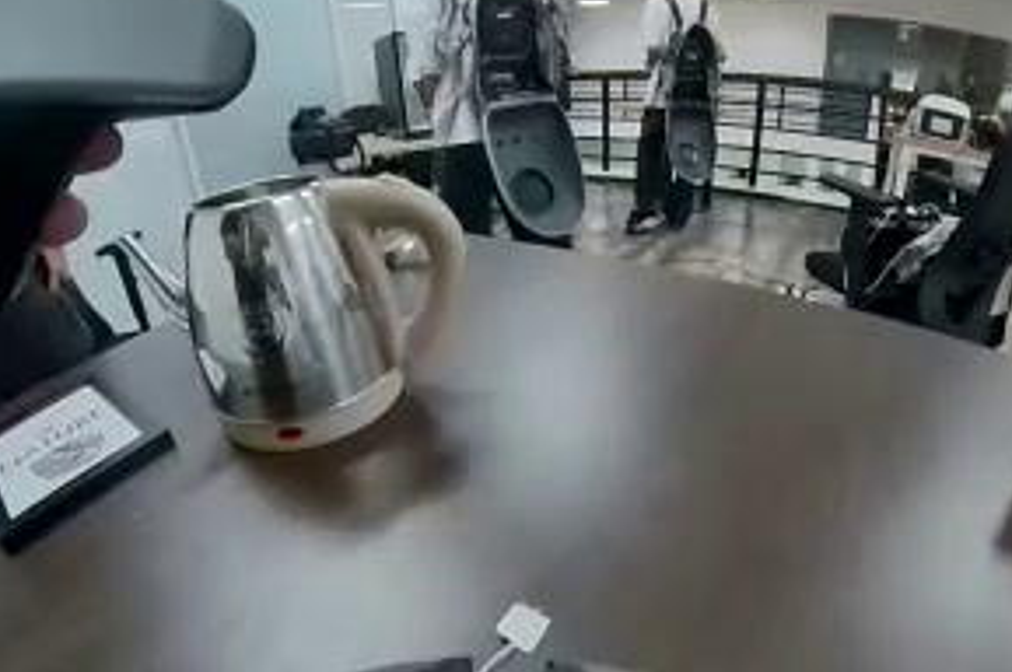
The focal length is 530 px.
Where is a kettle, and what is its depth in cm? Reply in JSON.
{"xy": [302, 341], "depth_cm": 34.8}
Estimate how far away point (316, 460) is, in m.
0.367
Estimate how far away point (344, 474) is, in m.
0.351
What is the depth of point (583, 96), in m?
4.380
